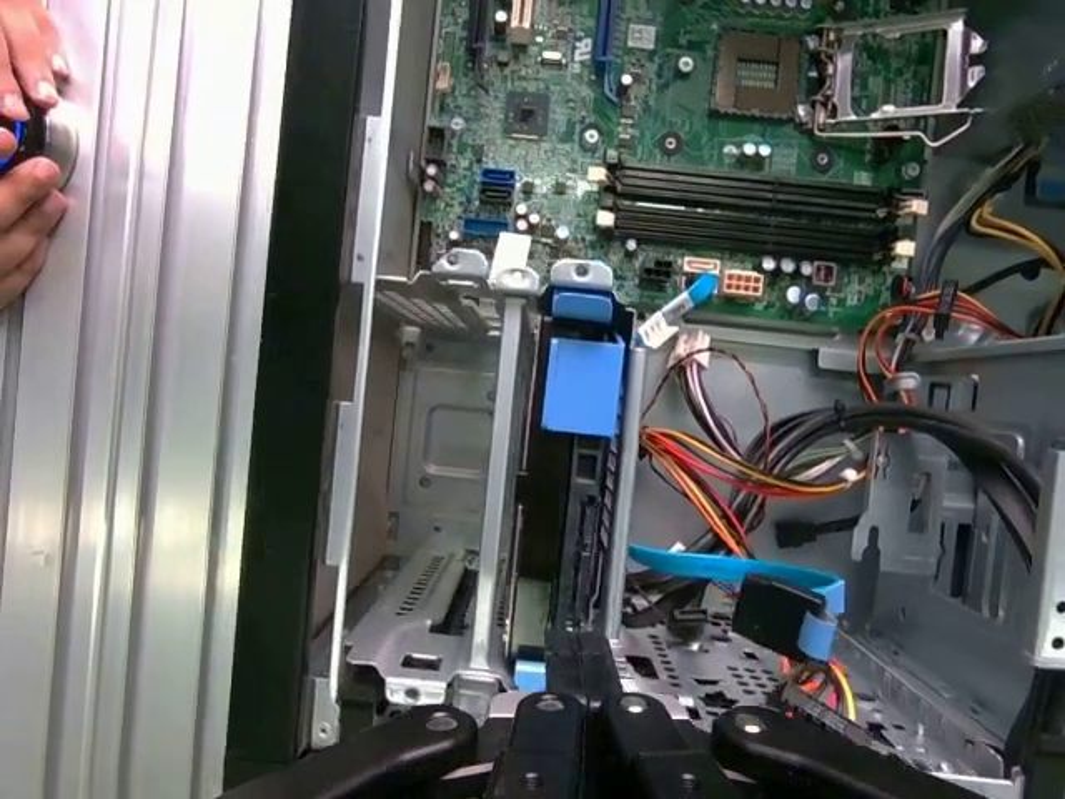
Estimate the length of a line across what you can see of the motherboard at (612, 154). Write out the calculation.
Real size ≈ 24.5 cm
Edge pixels: (422, 148), (923, 166)
Size in the image = √((923 - 422)² + (166 - 148)²) = 501 px
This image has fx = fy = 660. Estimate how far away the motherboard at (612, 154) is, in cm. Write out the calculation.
Distance from the camera = focal length × real size / size in the image = 660 × 24.5 / 501 = 32.3 cm
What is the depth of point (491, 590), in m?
0.190
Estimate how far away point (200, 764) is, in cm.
35.2
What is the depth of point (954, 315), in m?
0.285
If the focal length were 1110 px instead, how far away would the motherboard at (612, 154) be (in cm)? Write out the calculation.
Distance from the camera = focal length × real size / size in the image = 1110 × 24.5 / 501 = 54.3 cm
